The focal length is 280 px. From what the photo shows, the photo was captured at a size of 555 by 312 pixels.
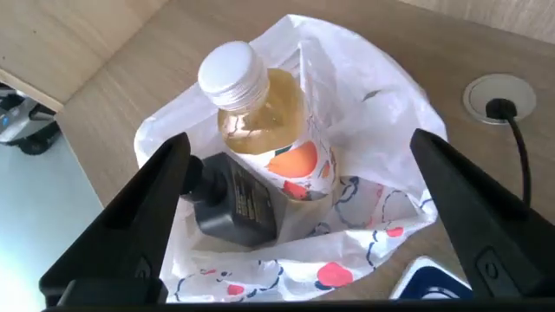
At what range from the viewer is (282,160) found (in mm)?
206

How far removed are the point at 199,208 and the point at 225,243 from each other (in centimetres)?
9.0

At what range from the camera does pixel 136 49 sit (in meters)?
0.549

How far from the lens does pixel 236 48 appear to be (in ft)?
0.549

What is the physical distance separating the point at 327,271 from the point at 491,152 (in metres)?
0.200

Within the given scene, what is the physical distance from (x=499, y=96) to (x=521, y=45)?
0.056 metres

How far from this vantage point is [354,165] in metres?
0.279

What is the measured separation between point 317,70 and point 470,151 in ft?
0.565

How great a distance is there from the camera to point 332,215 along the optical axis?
11.14 inches

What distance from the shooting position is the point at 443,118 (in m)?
0.301

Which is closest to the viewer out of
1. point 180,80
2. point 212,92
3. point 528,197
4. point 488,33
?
point 212,92

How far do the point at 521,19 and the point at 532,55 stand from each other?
0.136ft

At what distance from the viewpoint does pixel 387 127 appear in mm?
264

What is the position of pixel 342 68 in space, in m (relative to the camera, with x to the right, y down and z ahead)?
(0.066, -0.087, 0.286)

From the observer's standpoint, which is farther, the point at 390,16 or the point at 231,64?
the point at 390,16

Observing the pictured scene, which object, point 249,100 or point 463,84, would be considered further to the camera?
point 463,84

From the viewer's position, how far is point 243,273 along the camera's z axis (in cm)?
24.1

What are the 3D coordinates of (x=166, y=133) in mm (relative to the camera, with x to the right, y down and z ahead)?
(-118, -23, 303)

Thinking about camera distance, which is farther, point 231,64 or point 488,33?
point 488,33

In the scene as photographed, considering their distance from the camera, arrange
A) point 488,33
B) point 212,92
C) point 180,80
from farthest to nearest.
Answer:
1. point 180,80
2. point 488,33
3. point 212,92

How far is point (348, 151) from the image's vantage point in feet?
0.950

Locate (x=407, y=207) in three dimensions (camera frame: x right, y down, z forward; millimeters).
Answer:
(102, 42, 221)

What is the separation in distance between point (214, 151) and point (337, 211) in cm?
15.7
